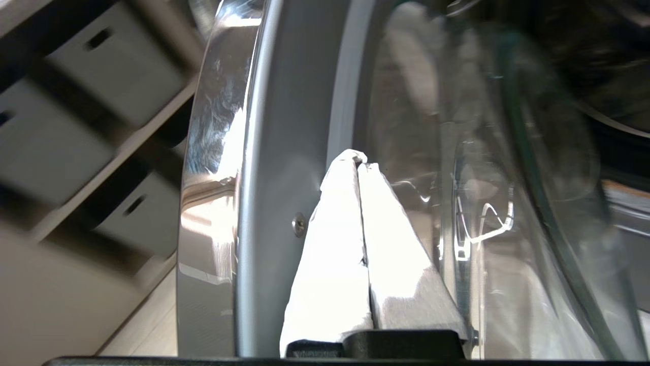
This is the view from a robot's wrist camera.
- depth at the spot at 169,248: 132.4 cm
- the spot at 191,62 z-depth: 113.1 cm
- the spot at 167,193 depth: 124.1 cm
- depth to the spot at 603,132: 49.1 cm
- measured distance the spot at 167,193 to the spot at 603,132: 125.5 cm
